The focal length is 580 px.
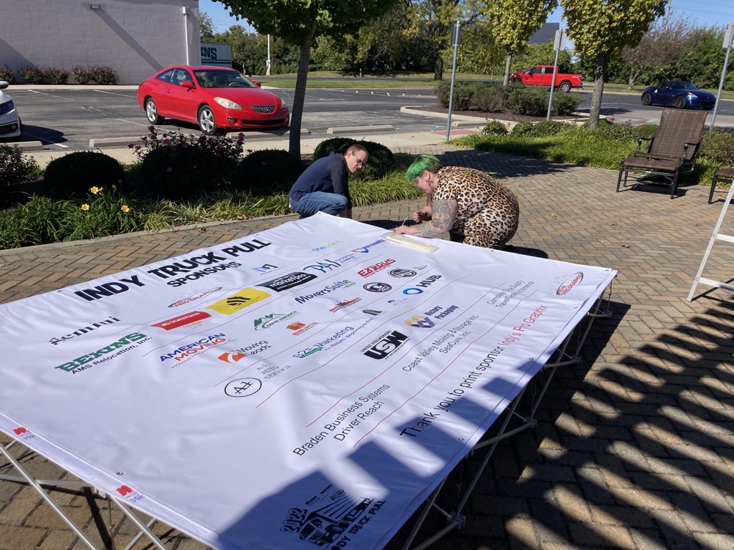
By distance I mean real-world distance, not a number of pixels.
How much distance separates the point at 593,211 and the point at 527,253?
2.90 m

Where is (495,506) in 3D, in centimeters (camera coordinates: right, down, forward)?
(64, 116, 291)

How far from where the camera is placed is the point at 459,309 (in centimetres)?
375

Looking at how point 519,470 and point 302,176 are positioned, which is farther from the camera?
point 302,176

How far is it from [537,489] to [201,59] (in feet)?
118

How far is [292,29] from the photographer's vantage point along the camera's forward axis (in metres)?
9.95

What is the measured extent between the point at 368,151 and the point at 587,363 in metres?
6.86

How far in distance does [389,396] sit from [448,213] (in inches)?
102

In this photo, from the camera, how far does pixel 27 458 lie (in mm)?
3199

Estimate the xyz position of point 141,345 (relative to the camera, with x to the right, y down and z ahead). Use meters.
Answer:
(-1.21, 0.38, 3.14)

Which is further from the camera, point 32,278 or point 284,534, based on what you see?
point 32,278

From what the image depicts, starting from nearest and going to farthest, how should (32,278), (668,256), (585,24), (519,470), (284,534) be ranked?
1. (284,534)
2. (519,470)
3. (32,278)
4. (668,256)
5. (585,24)

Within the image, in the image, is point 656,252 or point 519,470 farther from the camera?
point 656,252

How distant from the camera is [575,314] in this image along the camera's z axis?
3674 millimetres

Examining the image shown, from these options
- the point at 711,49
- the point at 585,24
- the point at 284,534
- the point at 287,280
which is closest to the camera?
the point at 284,534

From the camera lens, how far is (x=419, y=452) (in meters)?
2.37

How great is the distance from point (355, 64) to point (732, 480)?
176 feet

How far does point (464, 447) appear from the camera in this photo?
2.39 metres

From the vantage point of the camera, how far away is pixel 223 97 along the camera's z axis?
14281 mm

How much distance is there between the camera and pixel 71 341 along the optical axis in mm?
3213

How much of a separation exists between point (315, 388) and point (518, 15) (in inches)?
873

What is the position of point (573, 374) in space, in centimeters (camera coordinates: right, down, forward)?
(148, 72, 419)

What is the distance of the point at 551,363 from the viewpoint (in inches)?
151
